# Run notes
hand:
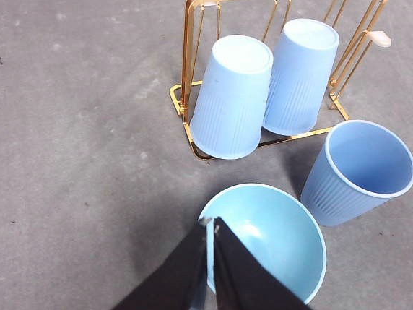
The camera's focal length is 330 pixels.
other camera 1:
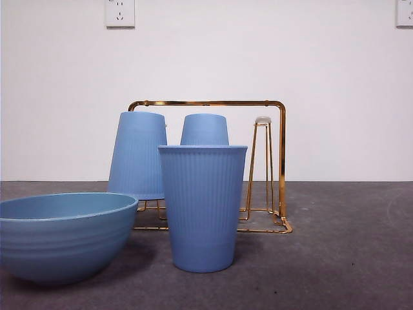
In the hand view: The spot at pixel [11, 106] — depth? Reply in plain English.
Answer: I'd say 42.2 cm.
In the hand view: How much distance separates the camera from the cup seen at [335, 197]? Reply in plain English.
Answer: Approximately 31.3 cm.
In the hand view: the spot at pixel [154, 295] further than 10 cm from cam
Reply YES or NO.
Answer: NO
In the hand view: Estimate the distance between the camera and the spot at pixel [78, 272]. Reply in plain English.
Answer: Looks like 32.4 cm.
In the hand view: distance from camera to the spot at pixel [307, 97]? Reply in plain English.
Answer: Maybe 34.9 cm.
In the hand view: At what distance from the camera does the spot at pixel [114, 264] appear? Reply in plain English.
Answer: Roughly 33.1 cm.
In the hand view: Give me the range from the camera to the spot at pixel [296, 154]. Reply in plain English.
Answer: I'd say 42.9 cm.
